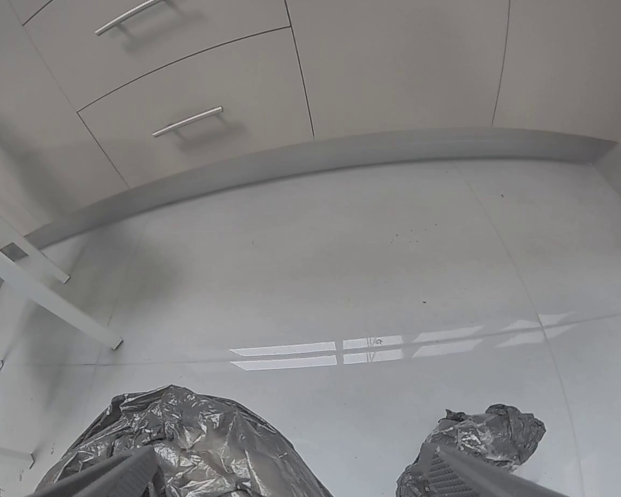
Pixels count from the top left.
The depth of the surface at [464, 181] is 23.5 inches.
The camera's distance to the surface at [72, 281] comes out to 23.7 inches.
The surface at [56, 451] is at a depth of 11.6 inches.
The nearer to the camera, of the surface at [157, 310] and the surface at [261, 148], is the surface at [157, 310].
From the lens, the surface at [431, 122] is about 21.3 inches away.
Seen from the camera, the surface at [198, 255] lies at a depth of 22.2 inches.
